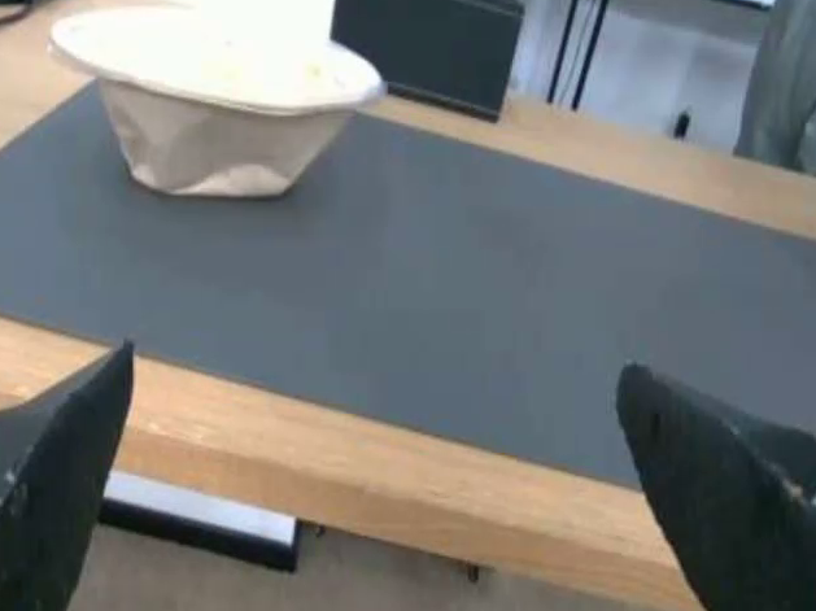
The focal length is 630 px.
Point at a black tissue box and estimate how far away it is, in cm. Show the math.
Location: (440, 40)
Endpoints: (335, 9), (513, 57)
Span in pixels = √((513 - 335)² + (57 - 9)²) = 184 px
True span ≈ 18.9 cm
Distance from the camera = focal length × true span / span in pixels = 630 × 18.9 / 184 = 64.7 cm
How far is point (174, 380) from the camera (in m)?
0.285
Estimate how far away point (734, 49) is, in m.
2.646
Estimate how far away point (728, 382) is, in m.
0.379
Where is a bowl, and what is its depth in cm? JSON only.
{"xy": [219, 108], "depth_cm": 35.8}
